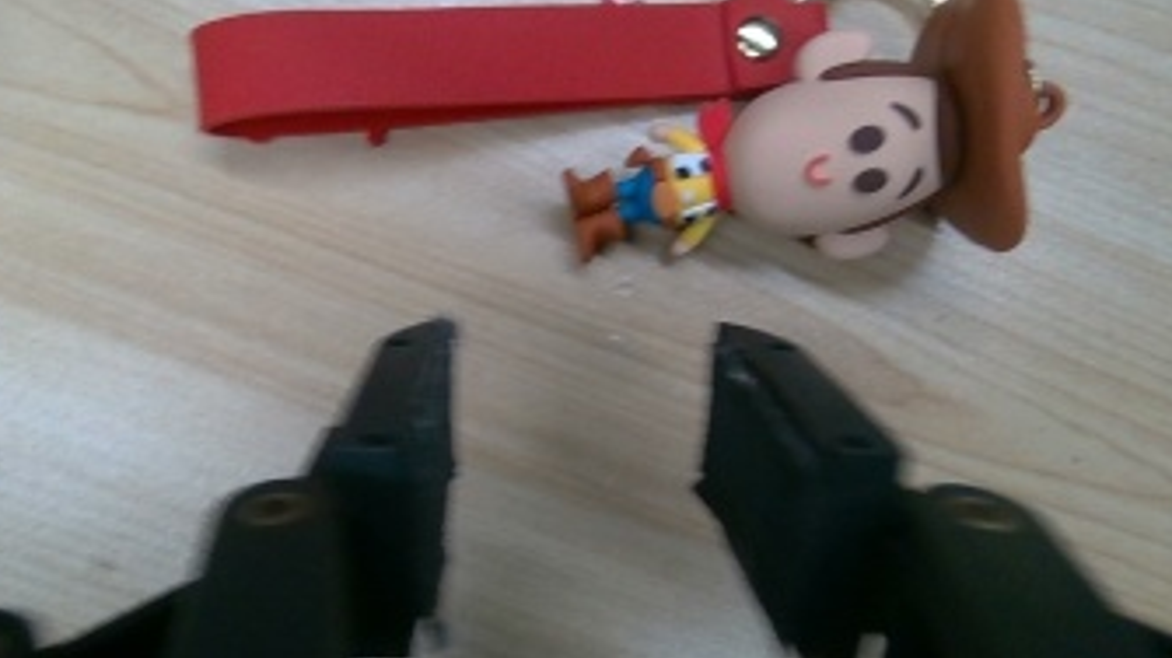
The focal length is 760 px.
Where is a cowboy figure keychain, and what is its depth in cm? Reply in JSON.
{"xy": [862, 141], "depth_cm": 11.2}
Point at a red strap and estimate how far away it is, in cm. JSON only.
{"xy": [306, 71], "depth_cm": 12.1}
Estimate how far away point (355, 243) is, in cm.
13.4
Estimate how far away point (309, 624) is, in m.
0.056
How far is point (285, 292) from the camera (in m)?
0.134
